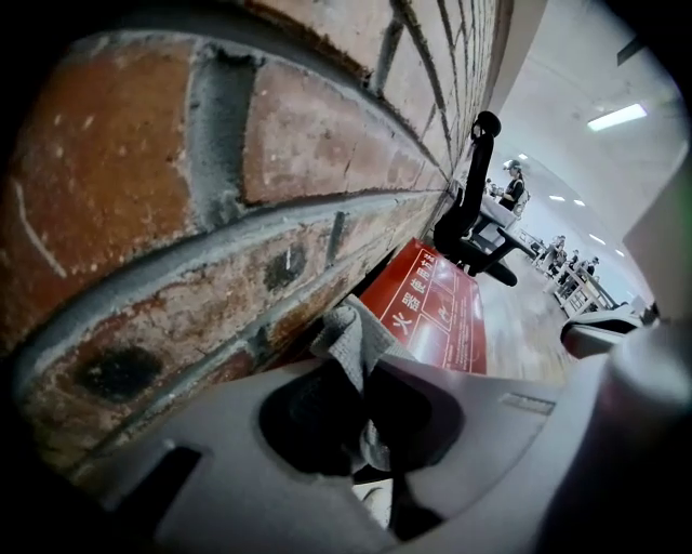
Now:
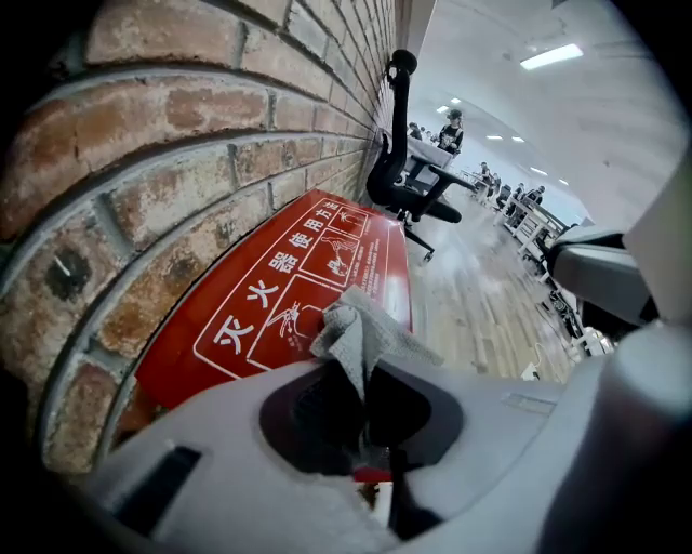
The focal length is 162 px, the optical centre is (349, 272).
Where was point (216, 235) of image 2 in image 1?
[362, 264]
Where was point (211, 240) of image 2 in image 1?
[358, 268]
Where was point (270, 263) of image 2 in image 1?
[403, 300]
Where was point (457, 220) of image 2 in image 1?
[513, 283]
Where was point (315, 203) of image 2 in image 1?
[418, 253]
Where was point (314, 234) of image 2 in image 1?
[425, 282]
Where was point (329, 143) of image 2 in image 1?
[427, 198]
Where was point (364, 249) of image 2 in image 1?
[458, 304]
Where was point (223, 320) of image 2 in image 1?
hidden
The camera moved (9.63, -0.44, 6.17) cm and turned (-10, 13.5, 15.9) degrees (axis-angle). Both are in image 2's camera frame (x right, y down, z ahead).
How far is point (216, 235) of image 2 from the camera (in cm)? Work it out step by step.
Same point in image 1: (362, 264)
Lens distortion: too large to triangulate
Estimated depth ≈ 13.8 cm
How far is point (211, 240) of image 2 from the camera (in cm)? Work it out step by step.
Same point in image 1: (358, 268)
Lens distortion: too large to triangulate
Estimated depth ≈ 13.3 cm
